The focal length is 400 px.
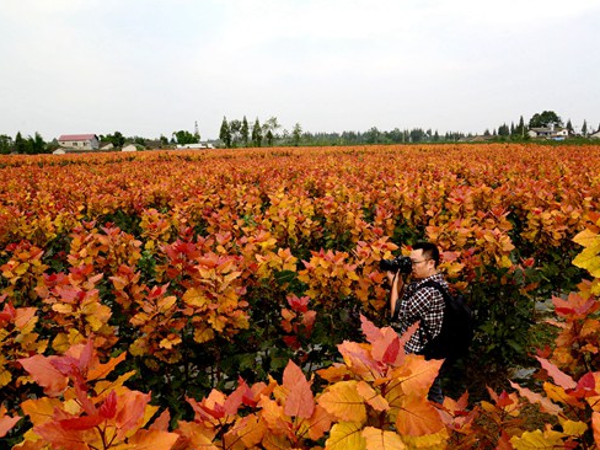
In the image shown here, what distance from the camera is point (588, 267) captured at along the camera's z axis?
226 cm

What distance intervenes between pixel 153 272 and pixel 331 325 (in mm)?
3859

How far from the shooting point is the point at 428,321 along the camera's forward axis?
3.29 m

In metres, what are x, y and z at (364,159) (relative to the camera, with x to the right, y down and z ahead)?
(4.07, -4.14, 24.96)

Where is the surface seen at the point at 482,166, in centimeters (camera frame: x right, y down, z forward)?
(698, -223, 1510)

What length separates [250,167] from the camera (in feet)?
60.9

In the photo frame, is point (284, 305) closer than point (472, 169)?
Yes

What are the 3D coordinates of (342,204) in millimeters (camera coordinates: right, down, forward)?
(807, -386, 7533)

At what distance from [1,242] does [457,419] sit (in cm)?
733

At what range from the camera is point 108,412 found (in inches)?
38.7

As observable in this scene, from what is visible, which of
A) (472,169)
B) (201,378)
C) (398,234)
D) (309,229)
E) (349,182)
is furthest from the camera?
(472,169)

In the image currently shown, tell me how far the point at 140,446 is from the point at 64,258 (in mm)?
5856

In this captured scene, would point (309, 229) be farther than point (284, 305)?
Yes

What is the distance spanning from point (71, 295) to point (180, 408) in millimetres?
1094

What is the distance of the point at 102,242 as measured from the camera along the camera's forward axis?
14.2 feet

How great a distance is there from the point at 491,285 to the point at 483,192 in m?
4.39

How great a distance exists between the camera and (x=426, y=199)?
8.38m

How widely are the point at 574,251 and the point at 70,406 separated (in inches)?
261

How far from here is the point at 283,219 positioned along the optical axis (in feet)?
18.9

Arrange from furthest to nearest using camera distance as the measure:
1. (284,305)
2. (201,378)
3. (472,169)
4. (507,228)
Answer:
1. (472,169)
2. (507,228)
3. (284,305)
4. (201,378)

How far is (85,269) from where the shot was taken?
303 centimetres

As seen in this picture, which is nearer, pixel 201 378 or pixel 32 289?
pixel 201 378

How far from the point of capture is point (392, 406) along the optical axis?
1100mm
